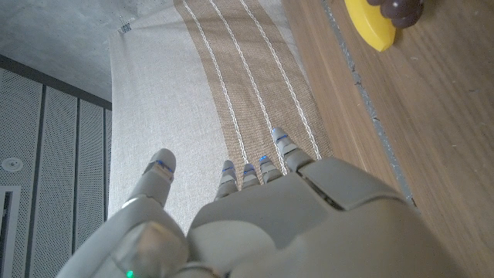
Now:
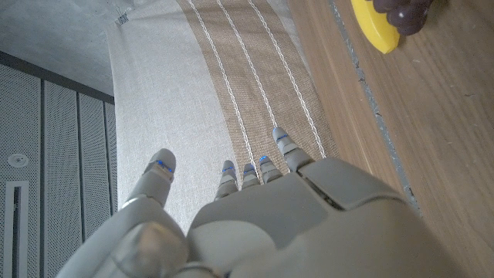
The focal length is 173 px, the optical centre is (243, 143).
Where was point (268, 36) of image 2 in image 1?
[266, 45]
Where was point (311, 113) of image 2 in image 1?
[309, 122]
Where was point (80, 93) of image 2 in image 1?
[81, 100]
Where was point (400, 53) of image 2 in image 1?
[396, 51]
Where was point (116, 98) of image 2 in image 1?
[113, 103]
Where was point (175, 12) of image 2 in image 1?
[176, 22]
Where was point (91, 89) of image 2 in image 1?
[93, 96]
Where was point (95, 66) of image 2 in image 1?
[97, 74]
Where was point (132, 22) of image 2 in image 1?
[134, 31]
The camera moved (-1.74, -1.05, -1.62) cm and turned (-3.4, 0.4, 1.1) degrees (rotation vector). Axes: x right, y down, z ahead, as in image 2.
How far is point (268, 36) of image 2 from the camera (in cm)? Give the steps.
Match in image 1: (266, 45)
Lens distortion: small, but non-square pixels can throw off triangulation
Depth ≈ 64.2 cm
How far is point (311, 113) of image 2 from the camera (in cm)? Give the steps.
Match in image 1: (309, 122)
Lens distortion: small
Corrected for the turn = (309, 122) rotated by (3.4, -0.4, -1.1) degrees = (308, 110)
Parallax in x = 308 - 311 = -3 px, too small to triangulate
Depth ≈ 55.4 cm
